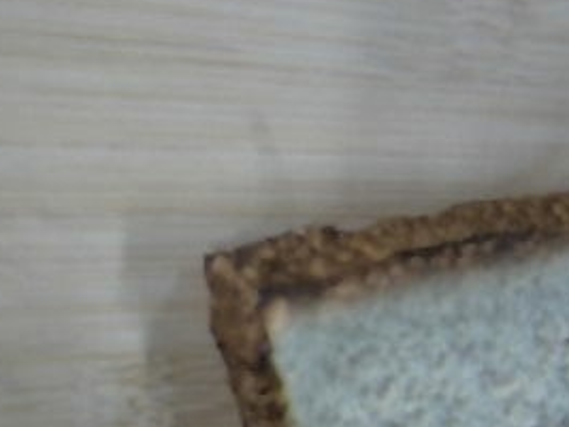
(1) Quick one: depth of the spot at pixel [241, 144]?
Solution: It's 0.131 m away.
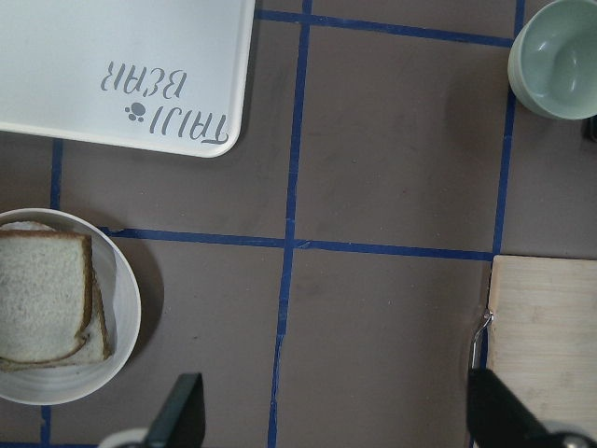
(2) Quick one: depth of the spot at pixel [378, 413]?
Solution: It's 0.493 m away.
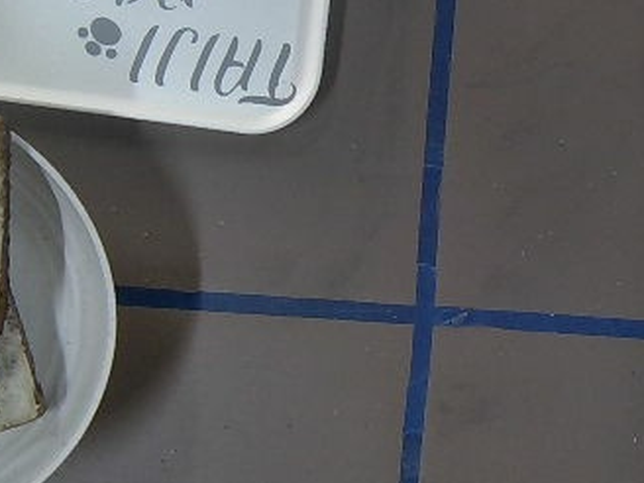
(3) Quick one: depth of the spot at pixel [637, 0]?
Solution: It's 0.453 m away.
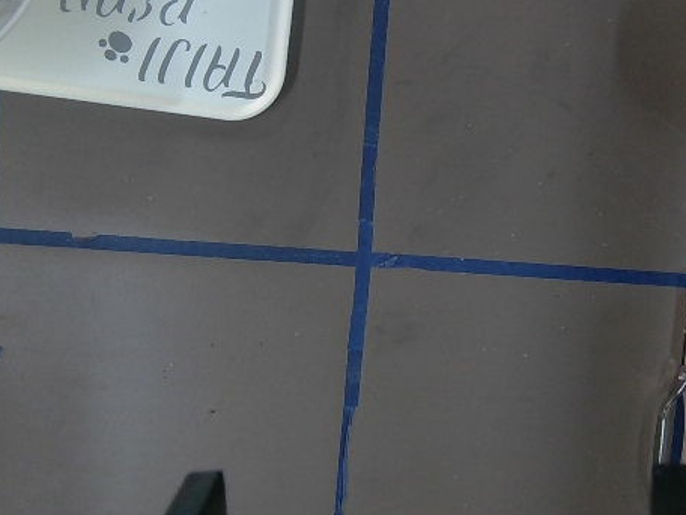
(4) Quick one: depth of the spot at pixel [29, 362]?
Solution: It's 0.465 m away.
